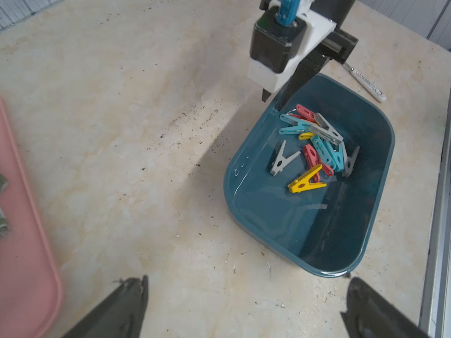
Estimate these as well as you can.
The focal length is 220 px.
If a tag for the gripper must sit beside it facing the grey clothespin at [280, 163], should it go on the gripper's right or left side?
Right.
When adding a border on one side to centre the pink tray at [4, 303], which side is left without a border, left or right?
Right.
